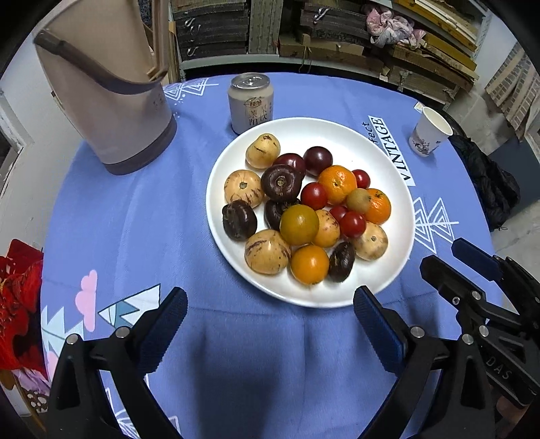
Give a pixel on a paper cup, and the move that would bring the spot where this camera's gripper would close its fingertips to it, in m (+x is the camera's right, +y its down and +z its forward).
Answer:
[428,131], offset (0.278, -0.209, 0.126)

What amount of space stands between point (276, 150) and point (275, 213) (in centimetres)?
8.0

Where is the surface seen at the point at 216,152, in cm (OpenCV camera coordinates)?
(-8.0, -11.4, 28.2)

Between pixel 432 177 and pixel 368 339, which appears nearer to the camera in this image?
pixel 368 339

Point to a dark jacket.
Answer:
(486, 179)

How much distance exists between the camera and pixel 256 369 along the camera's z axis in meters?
0.181

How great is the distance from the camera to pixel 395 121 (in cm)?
34.2

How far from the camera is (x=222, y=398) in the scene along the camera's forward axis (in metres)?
0.165

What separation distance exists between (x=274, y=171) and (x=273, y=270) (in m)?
0.101

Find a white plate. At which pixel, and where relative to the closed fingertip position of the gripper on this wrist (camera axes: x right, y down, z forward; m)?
(337, 135), offset (0.099, -0.175, 0.145)

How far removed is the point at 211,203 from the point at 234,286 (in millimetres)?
91

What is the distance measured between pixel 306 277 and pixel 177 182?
0.691 feet

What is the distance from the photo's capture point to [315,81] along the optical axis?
0.373 meters

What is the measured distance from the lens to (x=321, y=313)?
8.10 inches

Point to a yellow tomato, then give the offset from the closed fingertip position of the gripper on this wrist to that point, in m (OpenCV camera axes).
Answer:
[310, 264], offset (0.036, -0.003, 0.054)

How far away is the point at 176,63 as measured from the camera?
0.761 meters

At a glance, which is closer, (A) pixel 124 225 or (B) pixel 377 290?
(B) pixel 377 290

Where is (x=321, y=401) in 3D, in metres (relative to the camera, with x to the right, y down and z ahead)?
(0.055, 0.189, 0.166)

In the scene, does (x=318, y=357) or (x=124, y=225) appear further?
(x=124, y=225)

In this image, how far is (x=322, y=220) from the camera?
0.199m

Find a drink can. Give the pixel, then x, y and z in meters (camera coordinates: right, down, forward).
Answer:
(250,101), at (-0.027, -0.168, 0.233)

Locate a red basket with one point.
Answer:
(17,304)

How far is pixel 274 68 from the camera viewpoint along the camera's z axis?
0.939m
